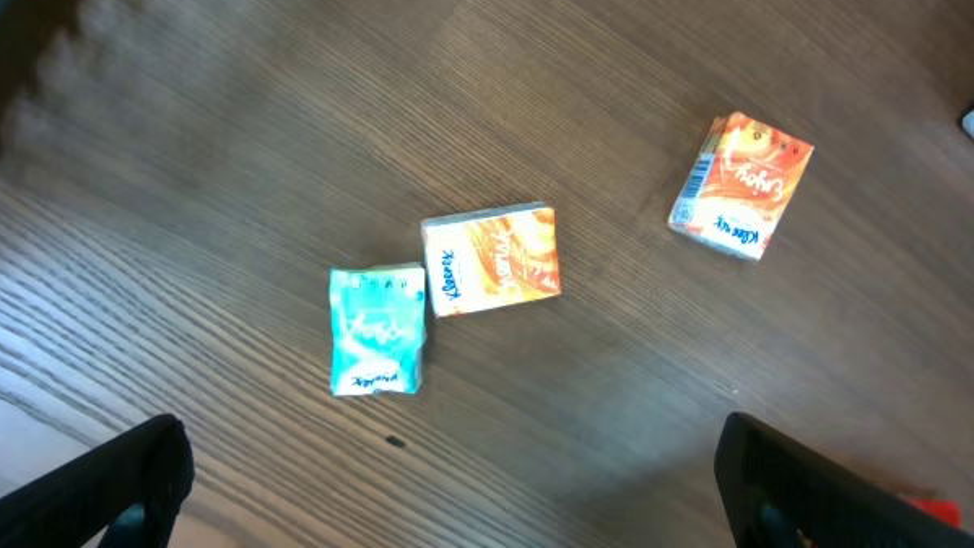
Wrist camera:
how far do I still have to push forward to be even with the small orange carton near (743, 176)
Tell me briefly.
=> Around 218 mm to go.
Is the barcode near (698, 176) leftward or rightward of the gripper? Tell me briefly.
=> Right, no doubt.
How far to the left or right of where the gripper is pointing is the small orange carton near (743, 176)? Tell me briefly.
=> Just about 165 mm to the right.
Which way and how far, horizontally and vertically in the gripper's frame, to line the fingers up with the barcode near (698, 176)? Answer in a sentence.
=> You'd move 144 mm to the right and 22 mm down.
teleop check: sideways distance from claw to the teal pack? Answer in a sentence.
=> I'd say 39 mm to the left.
